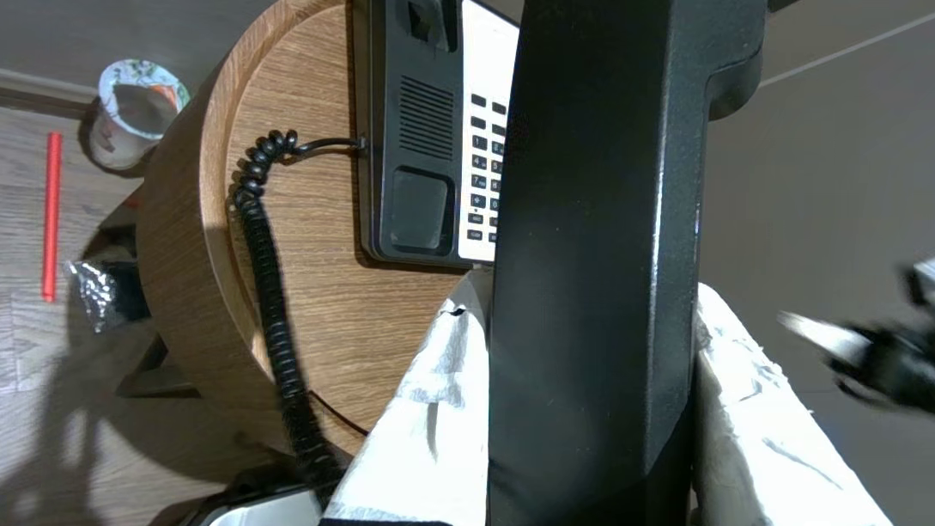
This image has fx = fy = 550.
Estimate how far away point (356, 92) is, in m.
0.393
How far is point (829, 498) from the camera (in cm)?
7.7
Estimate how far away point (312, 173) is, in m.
0.372
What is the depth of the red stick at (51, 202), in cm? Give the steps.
Real span ≈ 23.3 cm
Endpoints: (47, 301), (55, 132)
Span in the image = sqrt((55 - 47)^2 + (301 - 132)^2) = 169 px
Depth = focal length * real span / span in the image = 550 * 23.3 / 169 = 75.8 cm
